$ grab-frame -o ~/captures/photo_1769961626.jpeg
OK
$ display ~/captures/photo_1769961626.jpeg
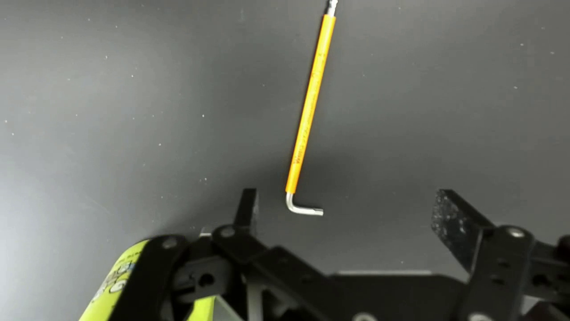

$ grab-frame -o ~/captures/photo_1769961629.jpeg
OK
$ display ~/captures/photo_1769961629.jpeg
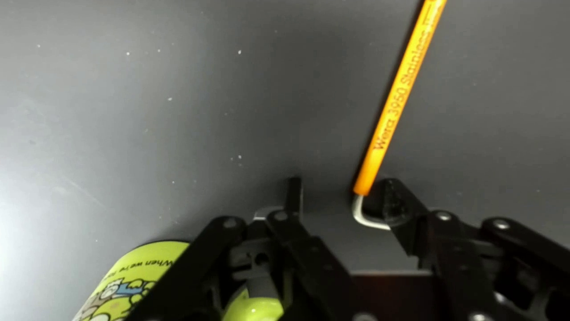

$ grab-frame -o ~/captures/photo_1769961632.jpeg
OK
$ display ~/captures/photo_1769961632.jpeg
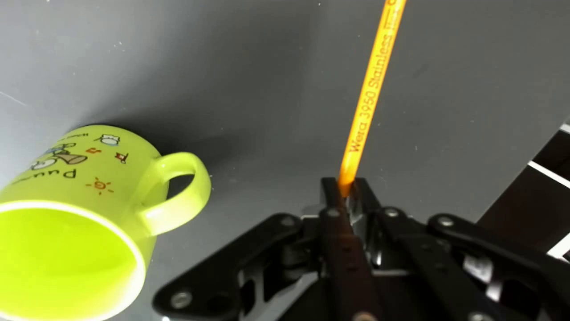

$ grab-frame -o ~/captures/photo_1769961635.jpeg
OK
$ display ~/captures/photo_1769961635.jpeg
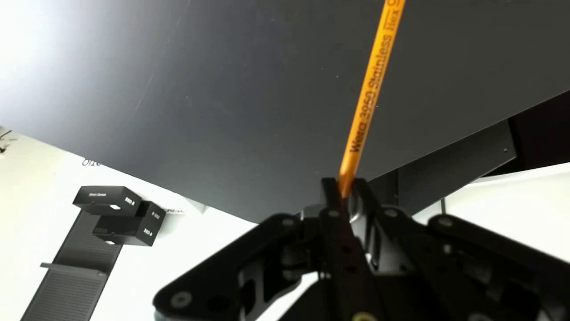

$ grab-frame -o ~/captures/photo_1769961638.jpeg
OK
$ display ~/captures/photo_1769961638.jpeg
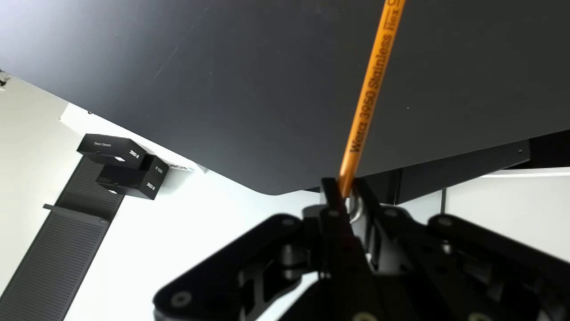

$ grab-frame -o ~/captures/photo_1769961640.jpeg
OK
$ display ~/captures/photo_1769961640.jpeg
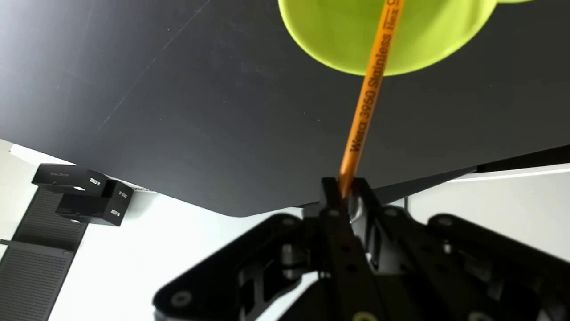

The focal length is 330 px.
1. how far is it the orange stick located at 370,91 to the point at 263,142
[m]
0.349 meters
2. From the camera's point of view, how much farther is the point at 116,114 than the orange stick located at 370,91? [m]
0.332 meters
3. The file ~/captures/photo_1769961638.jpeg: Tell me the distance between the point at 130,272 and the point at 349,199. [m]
1.291 meters
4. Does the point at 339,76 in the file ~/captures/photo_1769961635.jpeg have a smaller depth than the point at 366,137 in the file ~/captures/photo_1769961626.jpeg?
no
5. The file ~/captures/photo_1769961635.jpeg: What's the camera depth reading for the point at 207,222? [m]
1.289 meters
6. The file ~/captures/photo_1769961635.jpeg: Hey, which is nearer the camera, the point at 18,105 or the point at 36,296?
the point at 18,105
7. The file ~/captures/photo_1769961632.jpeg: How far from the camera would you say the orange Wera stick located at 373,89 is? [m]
0.136 meters
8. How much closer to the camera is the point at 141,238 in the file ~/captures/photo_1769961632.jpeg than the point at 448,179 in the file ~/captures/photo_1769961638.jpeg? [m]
0.705 meters
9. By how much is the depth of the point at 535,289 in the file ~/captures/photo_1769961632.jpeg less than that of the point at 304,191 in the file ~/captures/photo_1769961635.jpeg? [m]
0.597 meters
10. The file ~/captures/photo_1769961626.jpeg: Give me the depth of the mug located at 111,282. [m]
0.227 meters
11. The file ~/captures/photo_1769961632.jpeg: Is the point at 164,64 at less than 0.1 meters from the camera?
no
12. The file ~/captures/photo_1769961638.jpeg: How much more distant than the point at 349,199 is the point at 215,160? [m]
0.613 meters
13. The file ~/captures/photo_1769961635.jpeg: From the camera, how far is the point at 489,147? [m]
0.746 meters
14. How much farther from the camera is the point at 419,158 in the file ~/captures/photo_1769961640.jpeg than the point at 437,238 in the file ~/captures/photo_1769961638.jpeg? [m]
0.342 meters
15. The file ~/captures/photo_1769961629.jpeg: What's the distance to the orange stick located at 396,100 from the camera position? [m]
0.151 meters
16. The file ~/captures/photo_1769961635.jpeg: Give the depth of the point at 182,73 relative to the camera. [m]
0.447 meters
